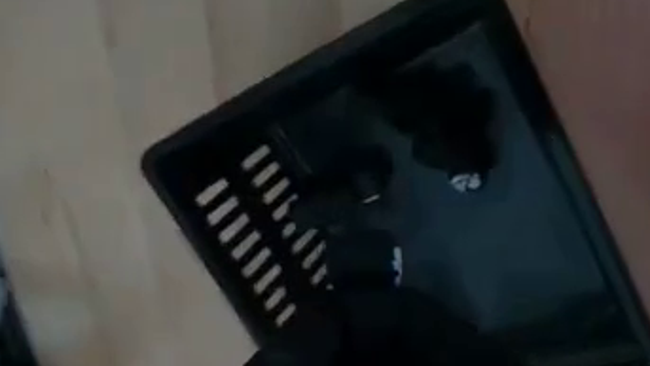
camera distance difference the spot at (152, 306) vs the spot at (522, 327) = 82 millimetres
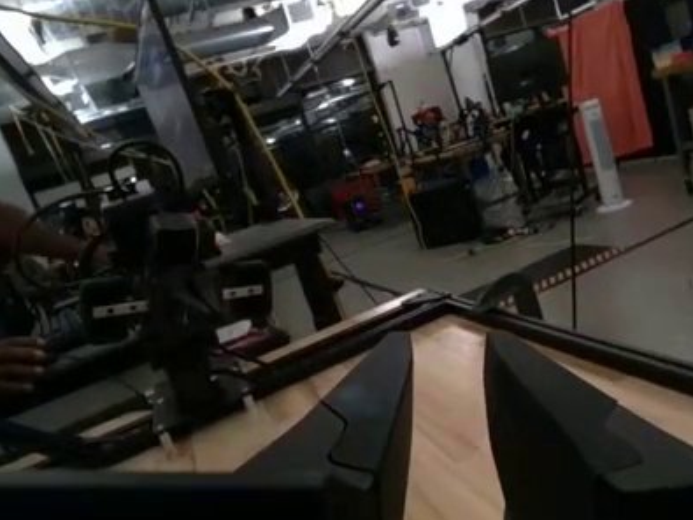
camera distance difference the spot at (414, 245) vs the spot at (504, 267) = 1545 millimetres
